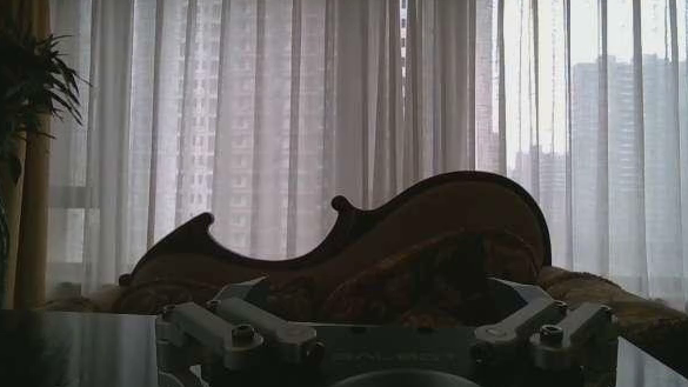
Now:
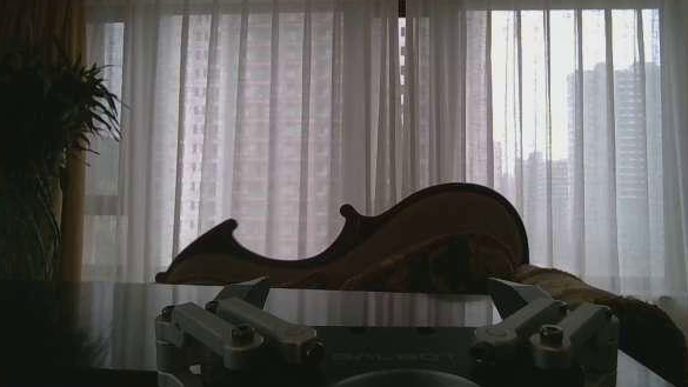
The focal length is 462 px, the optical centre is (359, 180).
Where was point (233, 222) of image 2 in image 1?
[208, 217]
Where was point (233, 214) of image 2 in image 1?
[214, 208]
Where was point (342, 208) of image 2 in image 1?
[334, 201]
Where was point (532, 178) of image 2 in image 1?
[549, 166]
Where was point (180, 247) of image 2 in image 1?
[150, 246]
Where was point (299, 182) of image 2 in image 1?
[288, 172]
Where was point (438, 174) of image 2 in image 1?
[443, 163]
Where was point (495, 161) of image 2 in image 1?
[508, 148]
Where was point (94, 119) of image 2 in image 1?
[53, 99]
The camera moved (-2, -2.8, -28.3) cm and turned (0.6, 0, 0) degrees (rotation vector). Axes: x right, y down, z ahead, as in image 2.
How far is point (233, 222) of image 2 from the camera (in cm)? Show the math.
Same point in image 1: (208, 217)
Lens distortion: small
Without the rotation = (208, 217) rotated by (-0.6, 0, 0) degrees = (208, 222)
Parallax in x = 208 - 233 = -25 px
Pixels from centre = 208 - 359 = -151 px
Depth = (focal length * move right - pixels from centre * move ahead) / parallax = (462 * (-2) - (-151) * (-28.3)) / (-25) = (-924 - 4273.3) / (-25) = -5197.3 / (-25) = 207.9 cm
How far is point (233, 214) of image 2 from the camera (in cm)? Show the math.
Same point in image 1: (214, 208)
Lens distortion: small
Without the rotation = (214, 208) rotated by (-0.6, 0, 0) degrees = (214, 213)
Parallax in x = 214 - 233 = -19 px
Pixels from centre = 214 - 359 = -145 px
Depth = (focal length * move right - pixels from centre * move ahead) / parallax = (462 * (-2) - (-145) * (-28.3)) / (-19) = (-924 - 4103.5) / (-19) = -5027.5 / (-19) = 264.6 cm
